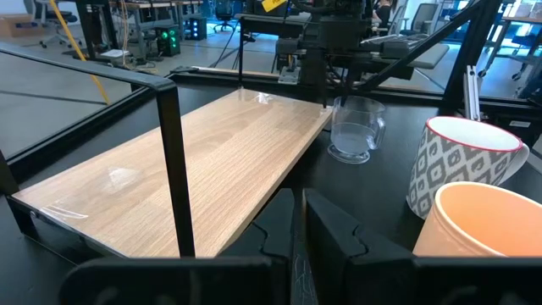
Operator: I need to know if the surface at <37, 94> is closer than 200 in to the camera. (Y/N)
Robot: Y
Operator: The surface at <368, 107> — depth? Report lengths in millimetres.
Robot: 430 mm
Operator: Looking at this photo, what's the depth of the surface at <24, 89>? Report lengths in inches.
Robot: 123.8 in
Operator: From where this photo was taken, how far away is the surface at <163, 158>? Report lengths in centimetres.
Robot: 30.9 cm
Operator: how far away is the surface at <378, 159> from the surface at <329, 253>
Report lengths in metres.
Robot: 0.389 m
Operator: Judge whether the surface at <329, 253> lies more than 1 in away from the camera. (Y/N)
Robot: Y
